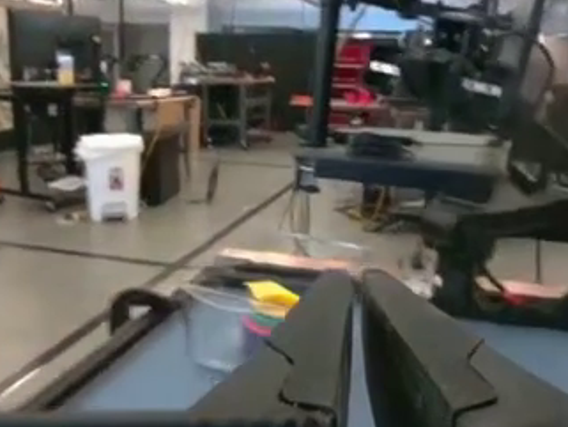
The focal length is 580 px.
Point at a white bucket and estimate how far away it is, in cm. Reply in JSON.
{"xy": [108, 153], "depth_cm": 405.1}
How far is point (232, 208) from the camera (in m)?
4.546
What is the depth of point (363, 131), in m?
1.358
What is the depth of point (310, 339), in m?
0.075
